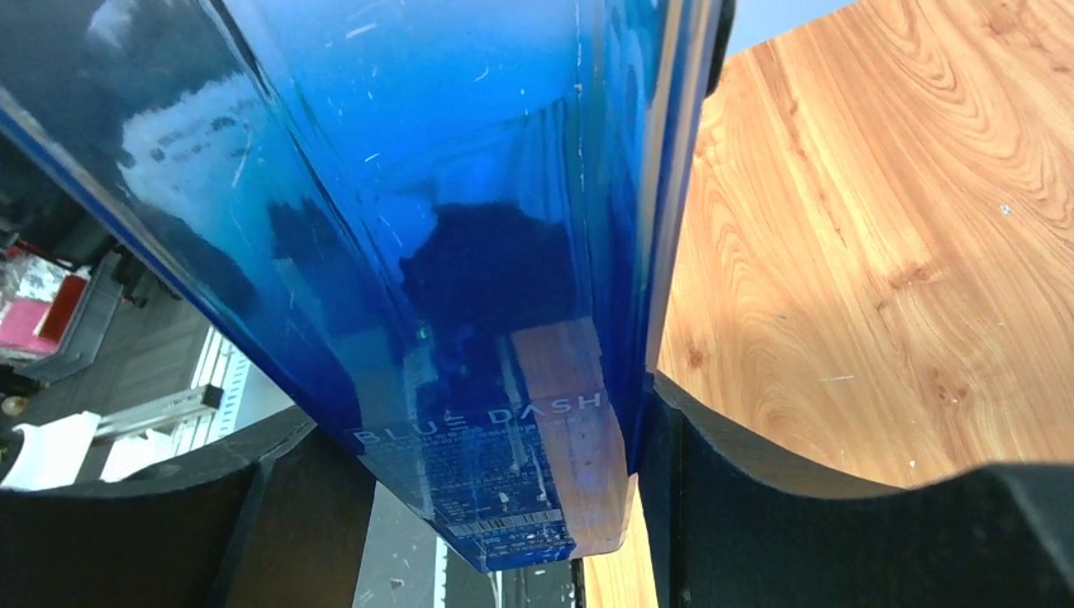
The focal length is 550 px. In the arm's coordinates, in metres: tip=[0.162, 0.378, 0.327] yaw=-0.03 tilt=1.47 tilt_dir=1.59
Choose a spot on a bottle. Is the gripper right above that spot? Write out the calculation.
Bottle: at (389, 171)
Where the gripper would land: (711, 551)
Error right in the picture ≈ 0.031 m (measured parallel to the ground, though from here the point appears left of the landing spot)
Error up in the picture ≈ -0.021 m (measured parallel to the ground, though from here the point appears above the landing spot)
Picture right, in the arm's axes = (cos(yaw), sin(yaw)) = (cos(-0.03), sin(-0.03)) = (1.000, -0.030)
Picture up, in the arm's axes = (-sin(yaw), cos(yaw)) = (0.030, 1.000)
Move = error right × picture right + error up × picture up = 0.031 × (1.000, -0.030) + (-0.021) × (0.030, 1.000) = (0.030, -0.022) m
Goal = tip + move = (0.162, 0.378) + (0.030, -0.022) = (0.192, 0.356) m
Length of the move = √(0.030² + (-0.022)²) = 0.037 m
Lined up (within 0.02 m)? 0.037 ≥ 0.02, so no
